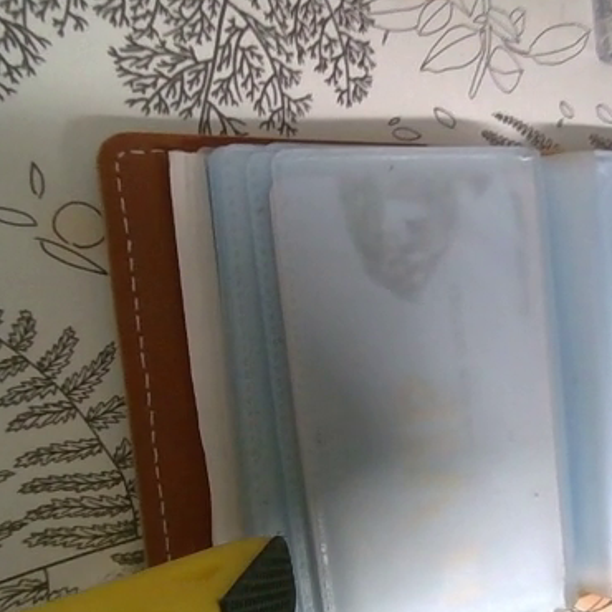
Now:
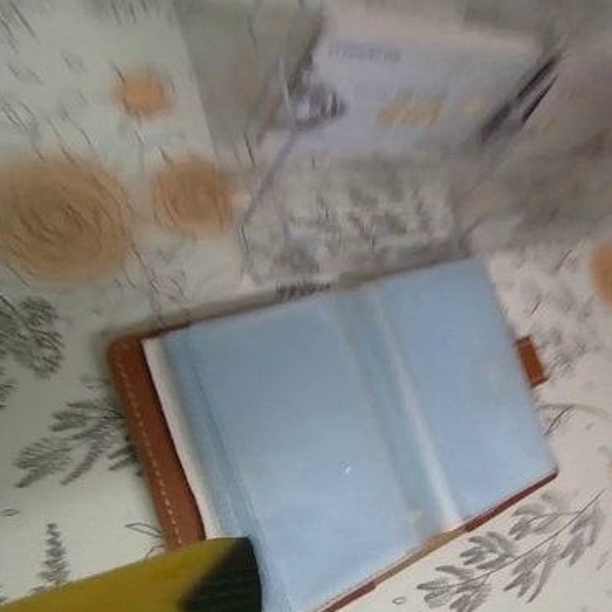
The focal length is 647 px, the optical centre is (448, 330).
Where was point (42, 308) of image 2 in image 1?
[356, 3]
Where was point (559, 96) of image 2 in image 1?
out of view
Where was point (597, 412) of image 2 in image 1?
out of view
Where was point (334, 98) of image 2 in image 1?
out of view
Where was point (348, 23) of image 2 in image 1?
out of view
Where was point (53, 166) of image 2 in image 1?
out of view
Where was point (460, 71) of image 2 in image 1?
out of view
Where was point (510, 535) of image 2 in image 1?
out of view
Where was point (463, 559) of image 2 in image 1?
out of view
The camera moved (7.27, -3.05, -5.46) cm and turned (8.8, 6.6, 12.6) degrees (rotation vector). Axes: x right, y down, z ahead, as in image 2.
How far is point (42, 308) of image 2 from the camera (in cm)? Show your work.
In image 1: (356, 3)
Lens distortion: small
Corrected for the turn = (356, 3) rotated by (-8.8, -6.6, -12.6) degrees = (230, 146)
Disparity in x = 230 - 42 = 188 px
Pixels from centre = 230 - 448 = -218 px
Depth = (focal length × move right - pixels from centre × move ahead) / disparity = (647 × 7.27 - (-218) × (-5.46)) / 188 = (4703.69 - 1190.28) / 188 = 3513.41 / 188 = 18.7 cm
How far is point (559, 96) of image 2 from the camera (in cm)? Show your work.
In image 1: out of view, so can't triangulate
Estimated depth ≈ 24.8 cm
